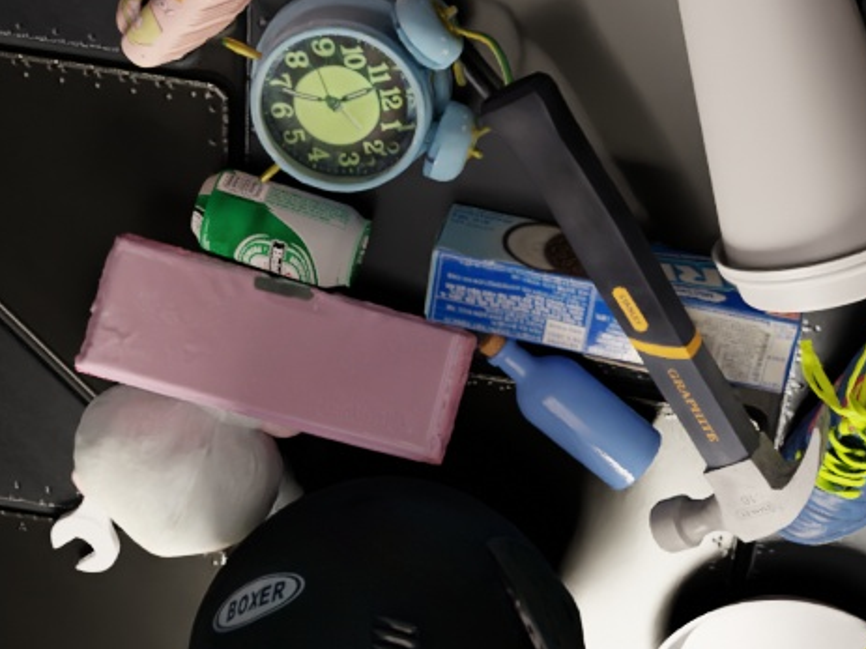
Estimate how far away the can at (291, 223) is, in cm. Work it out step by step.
Edges: (193, 204), (363, 256)
Physical size ≈ 10.8 cm
Apparent size = sqrt((363 - 193)^2 + (256 - 204)^2) = 178 px
Focal length ≈ 1720 px
Depth = focal length * physical size / apparent size = 1720 * 10.8 / 178 = 104.4 cm
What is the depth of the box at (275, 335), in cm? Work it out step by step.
Edges: (94, 299), (459, 408)
Physical size ≈ 23.7 cm
Apparent size = sqrt((459 - 94)^2 + (408 - 299)^2) = 381 px
Depth = focal length * physical size / apparent size = 1720 * 23.7 / 381 = 107.0 cm
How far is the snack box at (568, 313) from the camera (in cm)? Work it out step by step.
Edges: (431, 261), (797, 340)
Physical size ≈ 22.9 cm
Apparent size = sqrt((797 - 431)^2 + (340 - 261)^2) = 374 px
Depth = focal length * physical size / apparent size = 1720 * 22.9 / 374 = 105.3 cm
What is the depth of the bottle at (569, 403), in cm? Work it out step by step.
Edges: (482, 336), (646, 473)
Physical size ≈ 13.7 cm
Apparent size = sqrt((646 - 482)^2 + (473 - 336)^2) = 214 px
Depth = focal length * physical size / apparent size = 1720 * 13.7 / 214 = 110.1 cm
